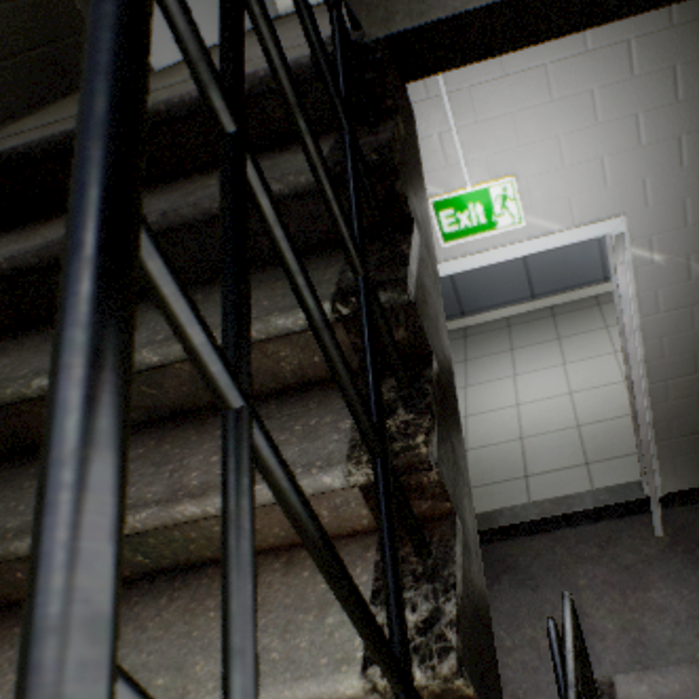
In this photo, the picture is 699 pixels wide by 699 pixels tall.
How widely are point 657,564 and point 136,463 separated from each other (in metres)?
3.75

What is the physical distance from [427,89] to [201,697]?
303cm

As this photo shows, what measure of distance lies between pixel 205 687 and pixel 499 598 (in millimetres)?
3633

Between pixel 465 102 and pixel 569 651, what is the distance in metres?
2.60

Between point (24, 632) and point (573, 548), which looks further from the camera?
point (573, 548)

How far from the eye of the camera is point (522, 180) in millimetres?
3589

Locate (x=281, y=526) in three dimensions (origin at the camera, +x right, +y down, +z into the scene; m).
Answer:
(-0.12, 0.35, 1.31)

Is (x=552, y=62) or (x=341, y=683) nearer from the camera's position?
(x=341, y=683)

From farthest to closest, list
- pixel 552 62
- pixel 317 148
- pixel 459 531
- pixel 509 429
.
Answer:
pixel 509 429 > pixel 552 62 > pixel 459 531 > pixel 317 148

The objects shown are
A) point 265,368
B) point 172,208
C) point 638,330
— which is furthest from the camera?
point 638,330

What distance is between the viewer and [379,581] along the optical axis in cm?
117

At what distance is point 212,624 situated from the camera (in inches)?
49.0

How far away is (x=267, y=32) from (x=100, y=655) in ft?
3.00

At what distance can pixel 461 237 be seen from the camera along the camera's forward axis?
12.4ft

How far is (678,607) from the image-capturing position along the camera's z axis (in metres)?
3.74

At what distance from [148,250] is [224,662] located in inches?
13.3

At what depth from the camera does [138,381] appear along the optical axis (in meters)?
1.56

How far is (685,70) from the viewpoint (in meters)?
3.20

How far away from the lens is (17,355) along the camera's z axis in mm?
1729

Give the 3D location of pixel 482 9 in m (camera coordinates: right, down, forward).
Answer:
(0.36, -0.86, 1.81)

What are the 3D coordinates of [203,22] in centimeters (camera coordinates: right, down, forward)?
(-51, -122, 289)

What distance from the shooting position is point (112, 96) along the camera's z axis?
60 centimetres
